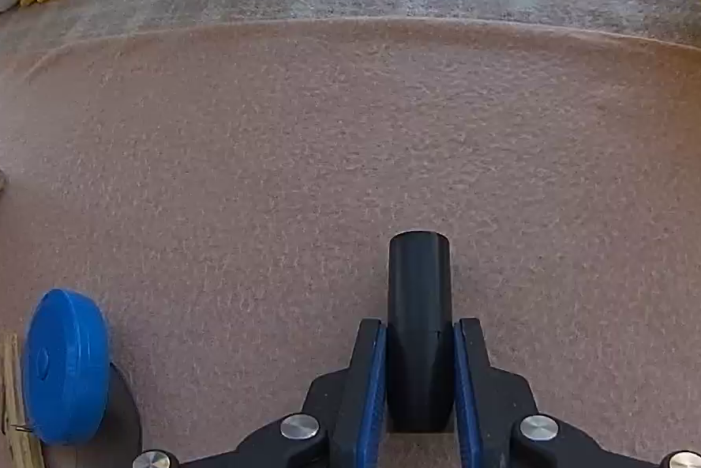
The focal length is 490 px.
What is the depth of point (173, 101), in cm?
17.7
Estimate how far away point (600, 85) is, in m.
0.17
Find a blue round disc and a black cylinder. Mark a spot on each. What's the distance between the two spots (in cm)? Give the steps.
Blue round disc: at (67, 337), depth ~ 10.8 cm
Black cylinder: at (417, 337), depth ~ 11.2 cm
Gap across the image ~ 9.9 cm
Depth gap = 11.2 - 10.8 = 0.4 cm
Total distance = sqrt(gap across the image**2 + depth gap**2) = sqrt(9.9**2 + 0.4**2) = 9.9 cm
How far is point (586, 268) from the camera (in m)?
0.14
